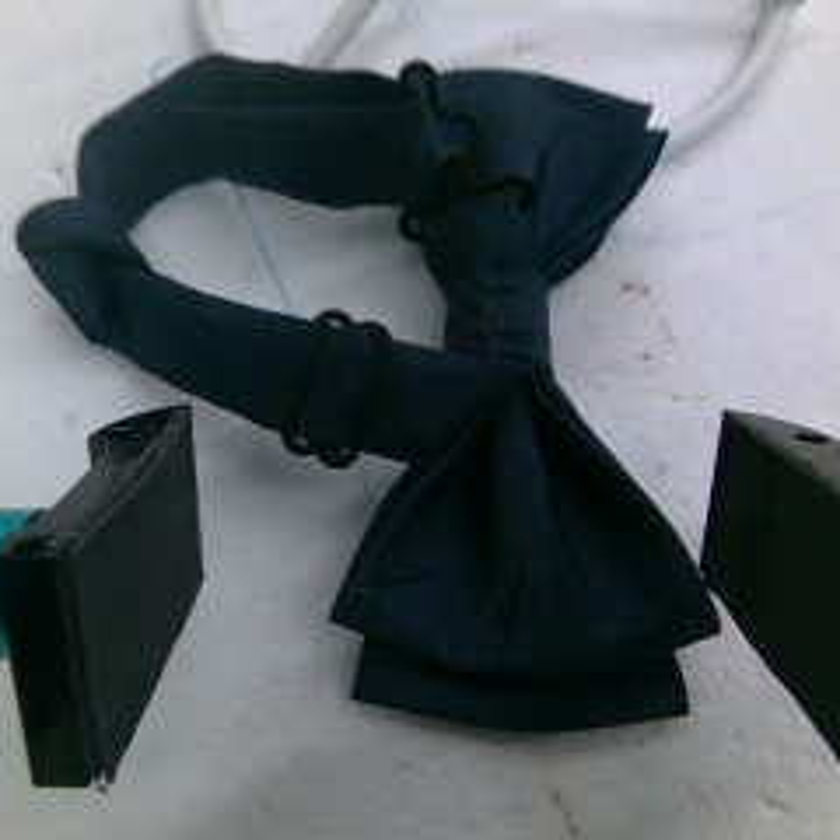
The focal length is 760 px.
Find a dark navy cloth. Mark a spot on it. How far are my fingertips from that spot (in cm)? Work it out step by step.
Where the fingertips would meet: at (447, 463), depth ≈ 11.2 cm
Dark navy cloth: at (523, 603), depth ≈ 10.8 cm
Ahead = object depth - fingertip depth = 10.8 - 11.2 = -0.4 cm
Right of the fingertips ≈ 1.1 cm
Down from the fingertips ≈ 2.0 cm
Straight-line distance = sqrt(ahead^2 + right^2 + down^2) = sqrt((-0.4)^2 + 1.1^2 + 2.0^2) = 2.3 cm
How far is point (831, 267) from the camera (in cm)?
14.2
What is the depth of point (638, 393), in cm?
13.3
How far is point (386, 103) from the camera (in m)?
0.123
